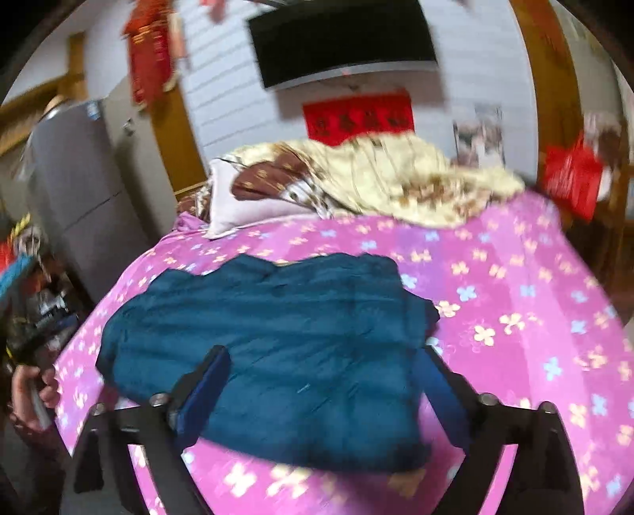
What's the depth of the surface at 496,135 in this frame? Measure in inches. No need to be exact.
It's 28 inches away.
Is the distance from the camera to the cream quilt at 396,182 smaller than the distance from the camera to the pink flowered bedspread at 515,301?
No
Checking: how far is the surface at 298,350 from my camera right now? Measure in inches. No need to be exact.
Depth: 10 inches.
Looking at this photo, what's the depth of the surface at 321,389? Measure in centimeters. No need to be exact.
Estimated at 22 centimeters.
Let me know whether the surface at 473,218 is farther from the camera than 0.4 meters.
Yes
